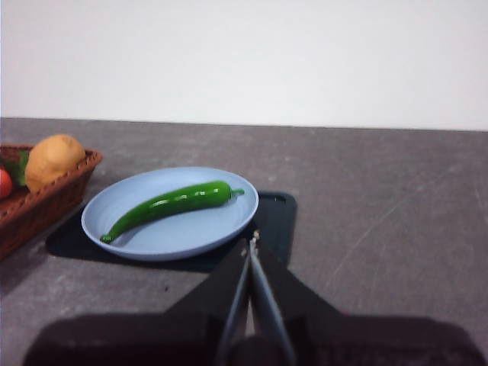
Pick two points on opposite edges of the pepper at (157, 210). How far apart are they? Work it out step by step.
Physical span ≈ 14.1 cm
Edge pixels: (114, 225), (230, 187)
Apparent span = sqrt((230 - 114)^2 + (225 - 187)^2) = 122 px
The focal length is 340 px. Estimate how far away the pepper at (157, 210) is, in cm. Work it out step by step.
Depth = focal length * physical span / apparent span = 340 * 14.1 / 122 = 39.3 cm
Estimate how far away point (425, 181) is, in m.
0.494
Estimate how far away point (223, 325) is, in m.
0.076
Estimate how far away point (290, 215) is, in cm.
41.9
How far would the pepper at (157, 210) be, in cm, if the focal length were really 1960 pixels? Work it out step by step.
Depth = focal length * physical span / apparent span = 1960 * 14.1 / 122 = 226.5 cm
